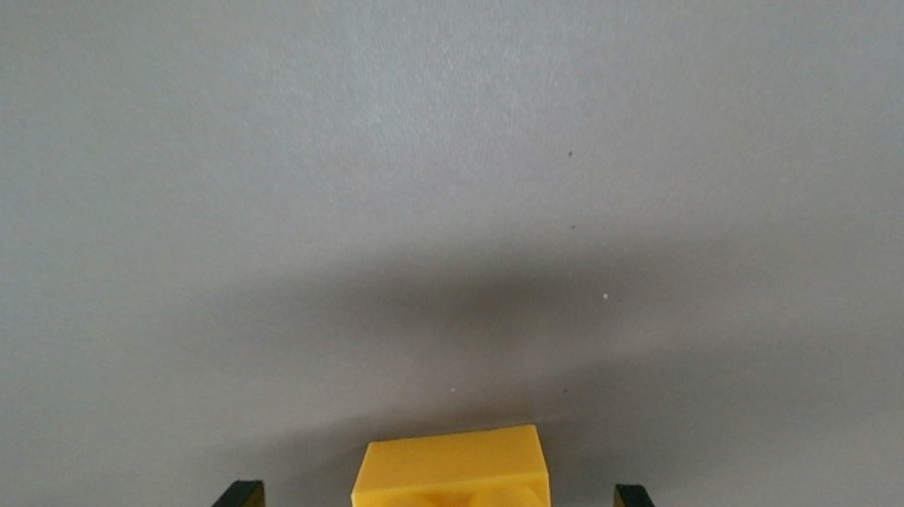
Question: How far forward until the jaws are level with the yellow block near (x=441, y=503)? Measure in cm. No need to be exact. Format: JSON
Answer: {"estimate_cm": 2}

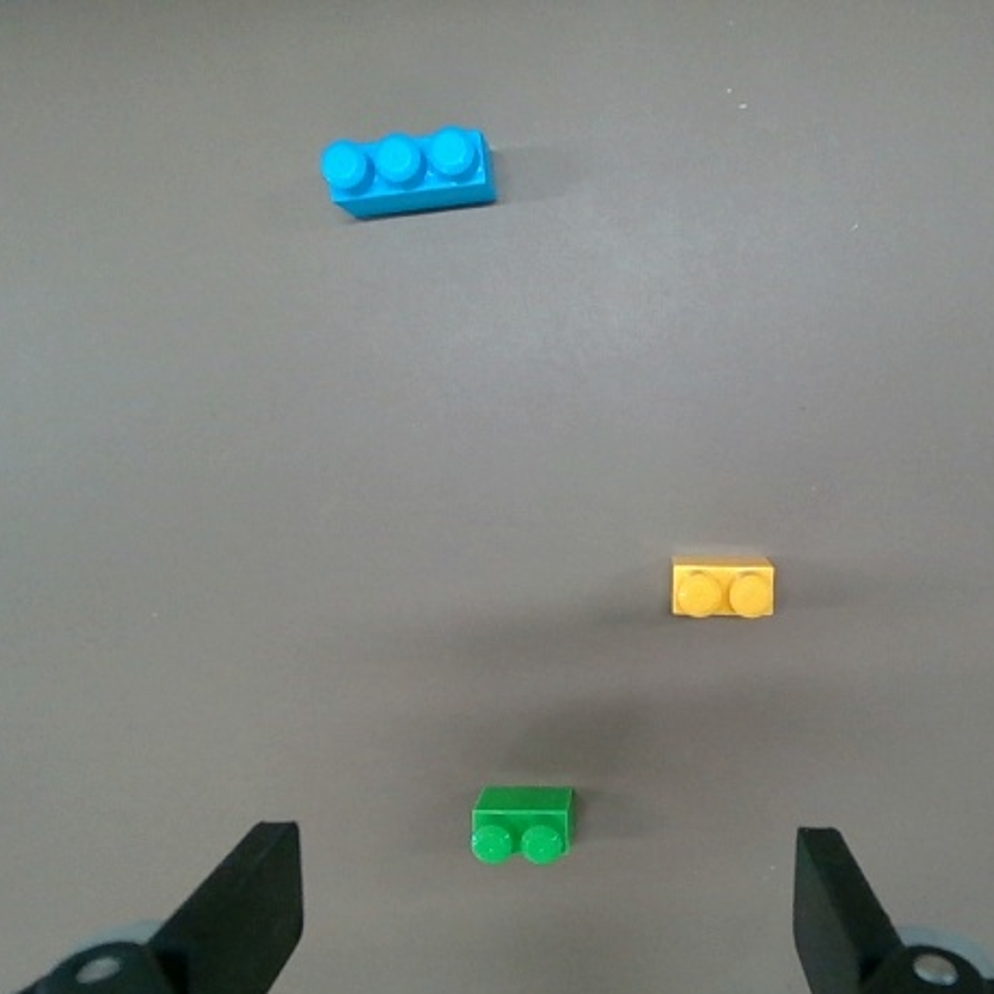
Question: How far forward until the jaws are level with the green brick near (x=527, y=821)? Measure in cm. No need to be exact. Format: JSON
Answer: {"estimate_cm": 37}

